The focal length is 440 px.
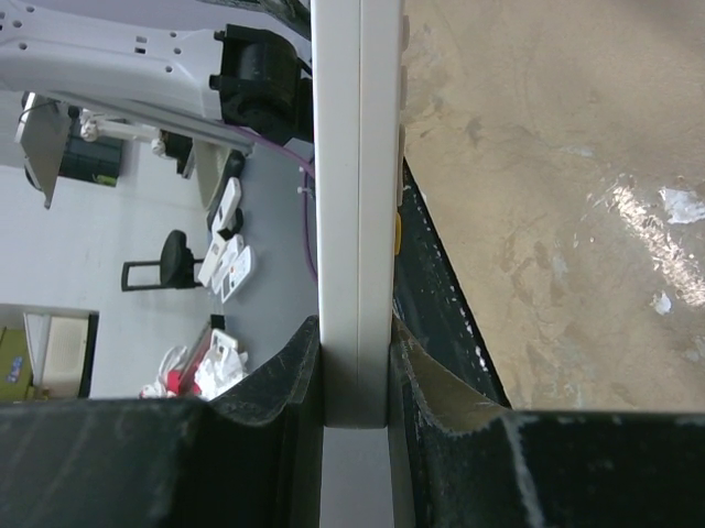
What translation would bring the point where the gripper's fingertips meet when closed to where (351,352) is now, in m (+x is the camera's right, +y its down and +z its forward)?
(-0.001, 0.004, -0.033)

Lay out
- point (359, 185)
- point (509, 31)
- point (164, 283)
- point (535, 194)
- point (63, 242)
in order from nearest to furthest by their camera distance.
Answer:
point (359, 185) → point (535, 194) → point (509, 31) → point (164, 283) → point (63, 242)

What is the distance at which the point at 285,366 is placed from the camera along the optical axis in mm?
98

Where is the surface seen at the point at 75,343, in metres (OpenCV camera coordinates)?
(-1.457, 0.373, 2.184)

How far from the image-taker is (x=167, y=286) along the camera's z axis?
219.4cm

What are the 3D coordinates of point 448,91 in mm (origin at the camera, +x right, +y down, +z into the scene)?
(73, -149, 359)

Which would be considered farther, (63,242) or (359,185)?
(63,242)

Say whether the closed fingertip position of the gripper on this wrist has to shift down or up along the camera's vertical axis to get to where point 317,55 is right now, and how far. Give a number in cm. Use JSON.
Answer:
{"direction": "up", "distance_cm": 6.3}

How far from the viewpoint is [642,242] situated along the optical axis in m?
0.218

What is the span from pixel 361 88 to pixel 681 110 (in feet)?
0.656

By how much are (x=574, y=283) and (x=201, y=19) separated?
0.636 metres

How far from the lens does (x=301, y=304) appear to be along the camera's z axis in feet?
1.736

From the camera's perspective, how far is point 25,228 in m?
2.366

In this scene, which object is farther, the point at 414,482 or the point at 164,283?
the point at 164,283

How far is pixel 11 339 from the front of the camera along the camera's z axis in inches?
81.56

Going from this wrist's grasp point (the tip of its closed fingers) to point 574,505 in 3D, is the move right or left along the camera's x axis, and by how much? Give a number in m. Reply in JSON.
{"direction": "right", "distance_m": 0.016}

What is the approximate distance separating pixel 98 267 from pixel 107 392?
0.715m

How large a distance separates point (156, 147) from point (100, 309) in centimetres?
128.4

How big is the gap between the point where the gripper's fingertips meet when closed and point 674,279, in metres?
0.161

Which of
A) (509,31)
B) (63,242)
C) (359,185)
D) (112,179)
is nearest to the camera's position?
(359,185)

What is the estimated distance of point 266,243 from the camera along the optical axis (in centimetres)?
66.0

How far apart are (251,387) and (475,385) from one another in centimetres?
23.8

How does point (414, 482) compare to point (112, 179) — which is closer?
point (414, 482)

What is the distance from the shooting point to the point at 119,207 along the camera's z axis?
8.813ft

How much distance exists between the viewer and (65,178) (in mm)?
2626

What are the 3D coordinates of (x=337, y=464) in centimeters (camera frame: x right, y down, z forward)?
(-2.3, 18.8, 41.7)

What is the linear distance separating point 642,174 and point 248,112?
0.315 metres
